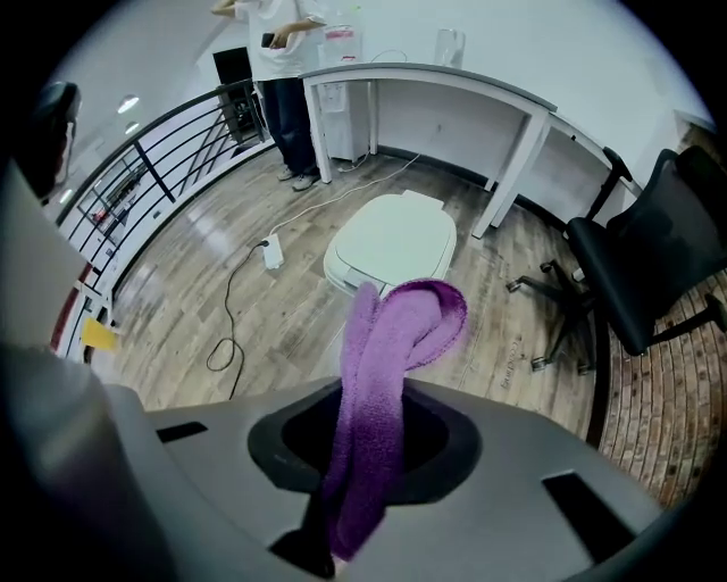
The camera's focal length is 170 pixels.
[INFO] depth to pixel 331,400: 81 mm
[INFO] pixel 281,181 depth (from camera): 1225 mm
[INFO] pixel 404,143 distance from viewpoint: 1236 mm
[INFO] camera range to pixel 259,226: 944 mm
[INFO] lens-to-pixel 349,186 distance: 1116 mm
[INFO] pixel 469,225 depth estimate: 919 mm
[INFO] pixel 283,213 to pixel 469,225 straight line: 1179 mm
